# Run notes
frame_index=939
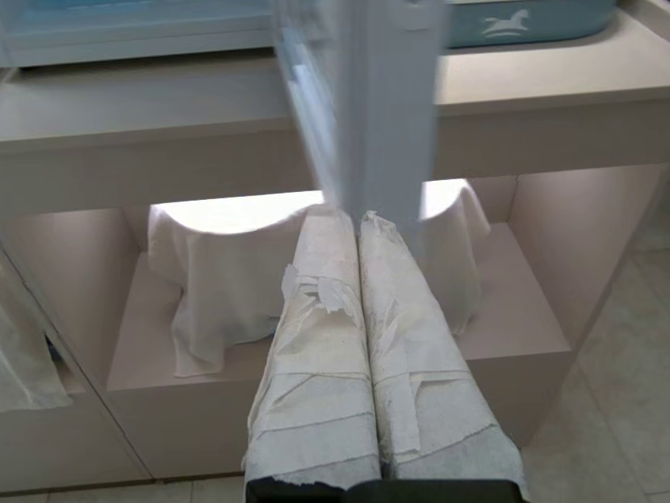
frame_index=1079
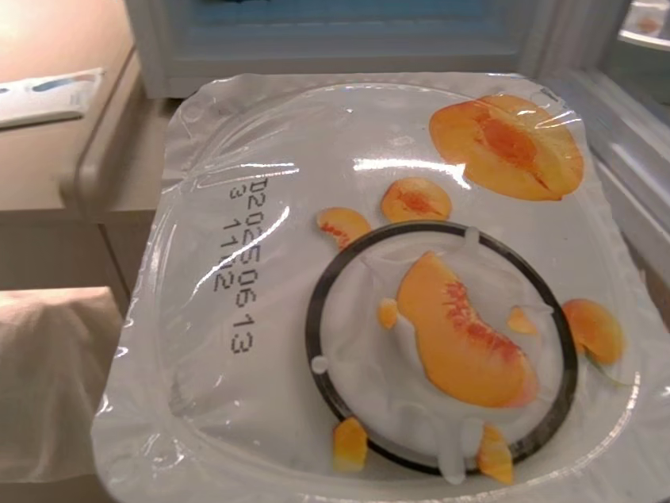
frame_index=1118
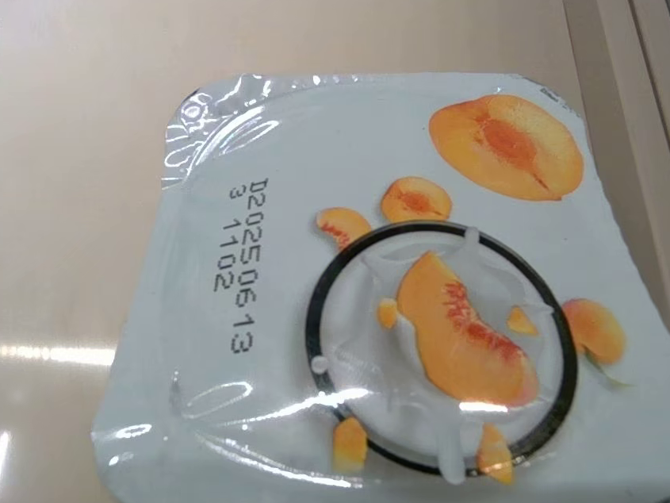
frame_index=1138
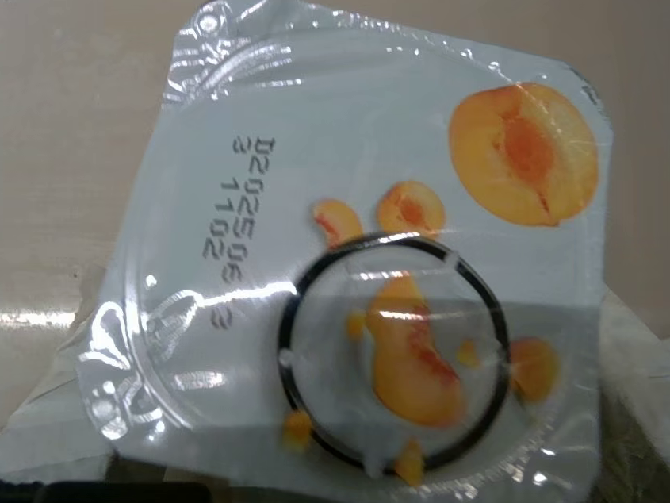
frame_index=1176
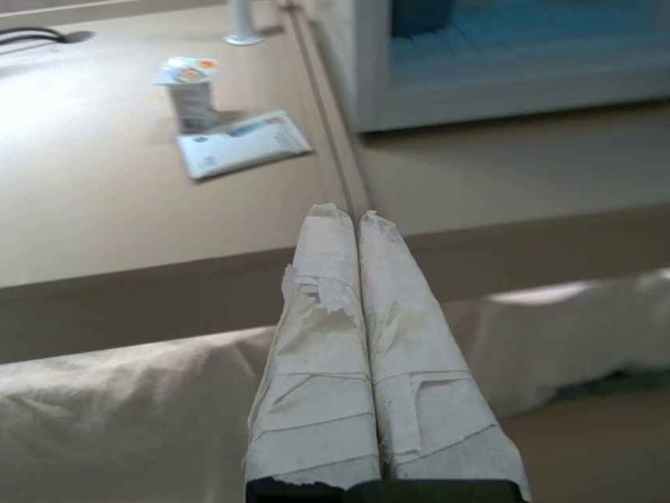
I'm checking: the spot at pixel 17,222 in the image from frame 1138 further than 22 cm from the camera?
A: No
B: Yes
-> A
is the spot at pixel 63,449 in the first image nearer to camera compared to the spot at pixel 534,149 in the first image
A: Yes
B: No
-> B
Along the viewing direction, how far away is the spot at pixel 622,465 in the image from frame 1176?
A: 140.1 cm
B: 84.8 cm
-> B
